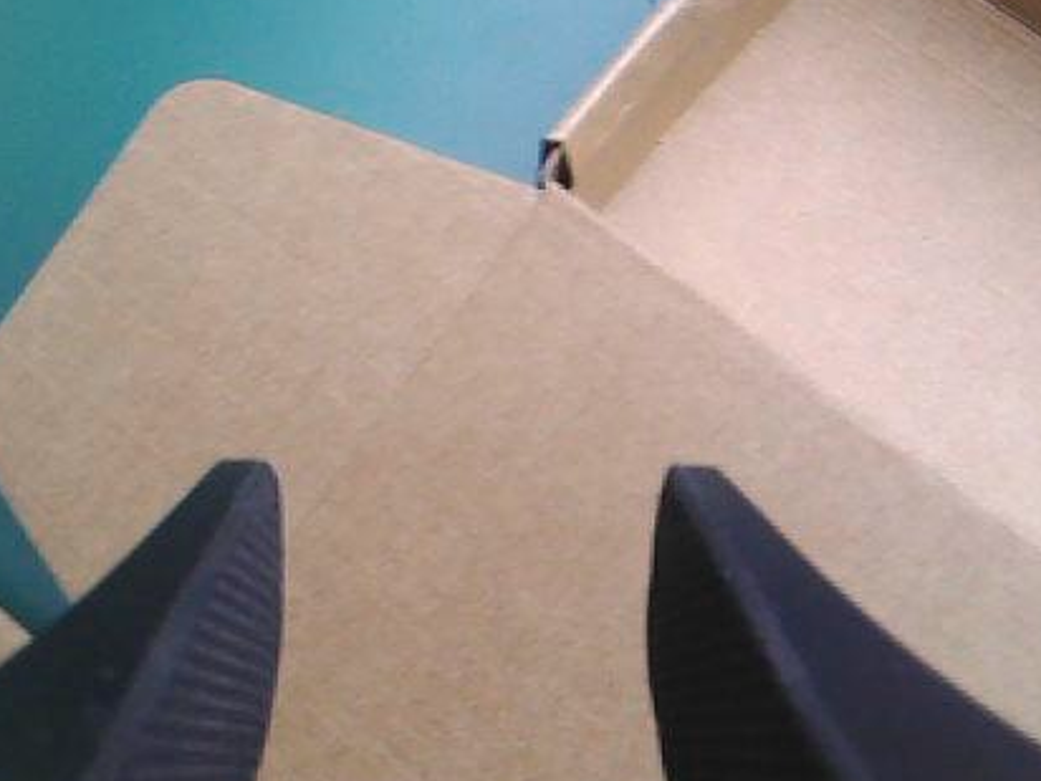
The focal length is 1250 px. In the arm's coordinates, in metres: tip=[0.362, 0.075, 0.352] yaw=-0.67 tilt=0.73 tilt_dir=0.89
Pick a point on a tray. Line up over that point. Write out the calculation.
Tray: pixel (963, 183)
Where the gripper would land: (444, 654)
Gap right in the picture ≈ 0.173 m
Gap up in the picture ≈ 0.155 m
Picture right, in the arm's axes = (cos(yaw), sin(yaw)) = (cos(-0.67), sin(-0.67)) = (0.784, -0.621)
Picture up, in the arm's axes = (-sin(yaw), cos(yaw)) = (0.621, 0.784)
Move = gap right × picture right + gap up × picture up = 0.173 × (0.784, -0.621) + 0.155 × (0.621, 0.784) = (0.232, 0.014) m
Target = tip + move = (0.362, 0.075) + (0.232, 0.014) = (0.594, 0.089) m
Distance to move = √(0.232² + 0.014²) = 0.232 m
Lined up before the move (within 0.02 m)? 0.232 ≥ 0.02, so no
